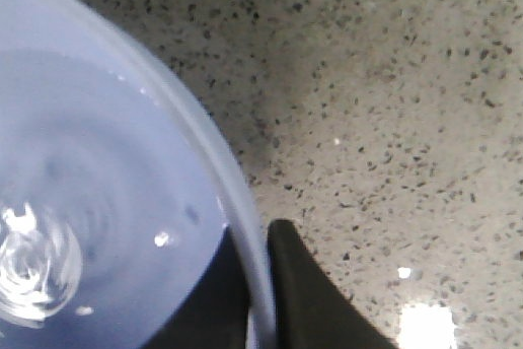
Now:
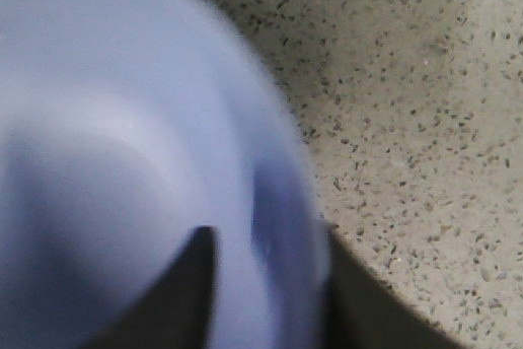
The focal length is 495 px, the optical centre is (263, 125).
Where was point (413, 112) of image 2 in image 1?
[361, 148]
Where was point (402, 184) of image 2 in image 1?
[356, 228]
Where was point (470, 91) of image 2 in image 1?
[426, 120]
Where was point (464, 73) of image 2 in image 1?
[418, 100]
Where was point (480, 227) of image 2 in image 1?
[446, 269]
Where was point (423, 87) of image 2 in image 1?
[371, 120]
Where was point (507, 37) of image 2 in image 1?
[466, 52]
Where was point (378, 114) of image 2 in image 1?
[323, 154]
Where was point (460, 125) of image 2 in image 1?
[416, 159]
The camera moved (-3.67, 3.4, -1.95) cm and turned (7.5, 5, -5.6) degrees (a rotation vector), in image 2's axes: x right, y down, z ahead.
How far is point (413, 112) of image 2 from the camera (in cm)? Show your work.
In image 1: (361, 148)
Lens distortion: small
Corrected for the turn = (361, 148) rotated by (-7.5, -5, 5.6) degrees = (312, 220)
Disparity in y = 220 - 112 = 108 px
Pixels from centre = 220 - 125 = 95 px
Depth = (focal length * move down - pixels from centre * move ahead) / disparity = (495 * 3.4 - 95 * (-1.95)) / 108 = (1683 - (-185.25)) / 108 = 1868.25 / 108 = 17.3 cm
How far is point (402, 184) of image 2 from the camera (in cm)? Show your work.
In image 1: (356, 228)
Lens distortion: small
Corrected for the turn = (356, 228) rotated by (-7.5, -5, 5.6) degrees = (301, 303)
Disparity in y = 303 - 184 = 119 px
Pixels from centre = 303 - 125 = 178 px
Depth = (focal length * move down - pixels from centre * move ahead) / disparity = (495 * 3.4 - 178 * (-1.95)) / 119 = (1683 - (-347.1)) / 119 = 2030.1 / 119 = 17.1 cm
